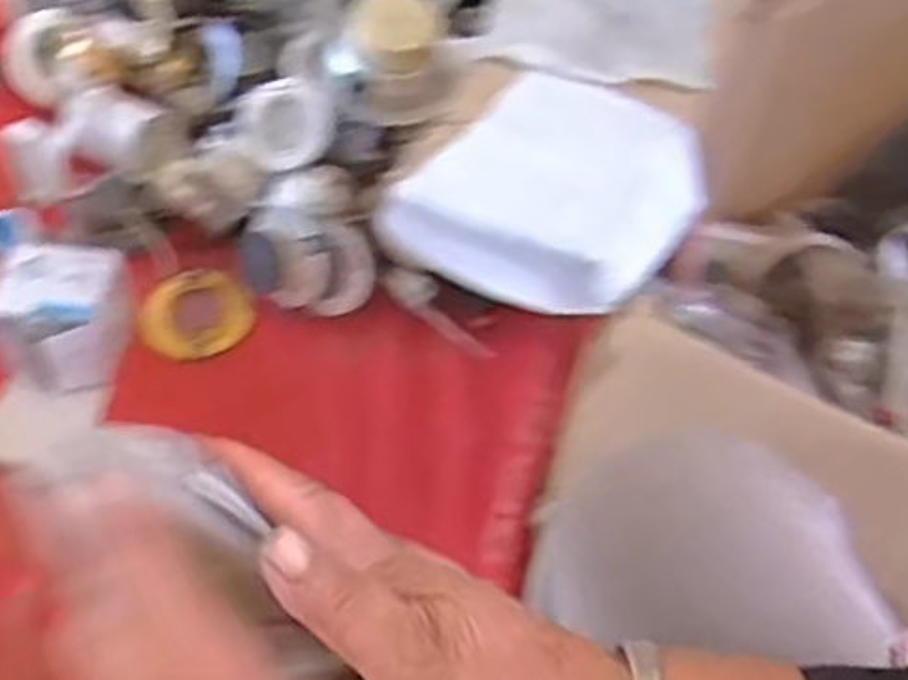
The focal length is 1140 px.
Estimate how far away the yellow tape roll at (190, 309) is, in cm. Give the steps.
Edges: (138, 315), (256, 315)
Physical size ~ 11.2 cm
Size in the image = 256 - 138 = 118 px
Depth = focal length * physical size / size in the image = 1140 * 11.2 / 118 = 108.2 cm
